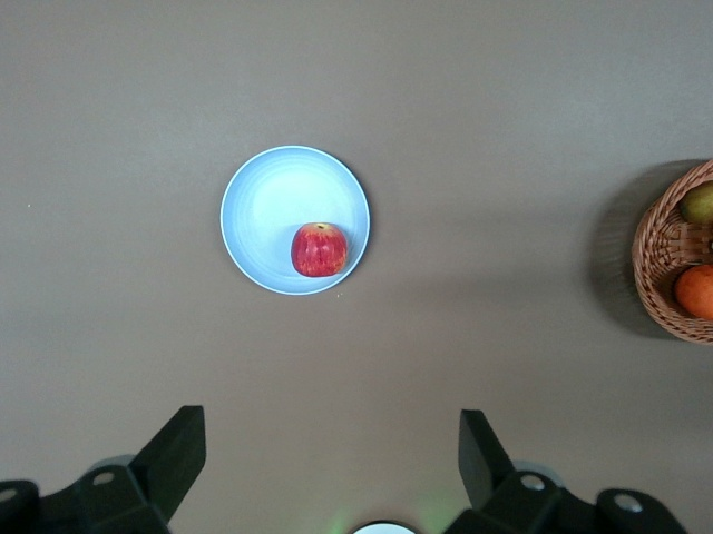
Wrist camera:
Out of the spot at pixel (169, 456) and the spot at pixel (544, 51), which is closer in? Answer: The spot at pixel (169, 456)
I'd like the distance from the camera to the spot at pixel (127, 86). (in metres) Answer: 0.564 metres
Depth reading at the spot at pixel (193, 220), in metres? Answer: 0.601 metres
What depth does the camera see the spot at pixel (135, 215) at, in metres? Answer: 0.602 metres
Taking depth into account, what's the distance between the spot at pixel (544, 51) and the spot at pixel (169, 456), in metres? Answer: 0.604 metres
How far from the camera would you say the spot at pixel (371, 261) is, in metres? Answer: 0.605 metres
